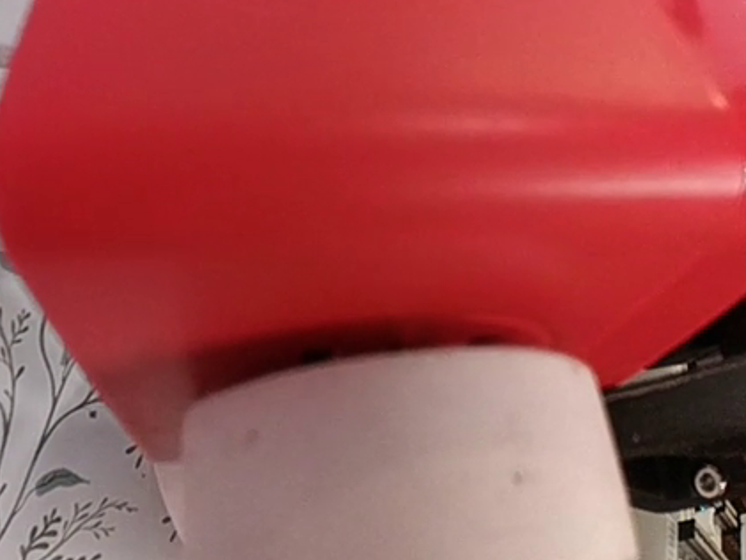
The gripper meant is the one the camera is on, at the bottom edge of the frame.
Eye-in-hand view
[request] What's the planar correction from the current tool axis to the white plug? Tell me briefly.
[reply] Approximately 0.1 inches right and 2.2 inches up.
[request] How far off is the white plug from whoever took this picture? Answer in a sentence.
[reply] That's 1.4 inches.
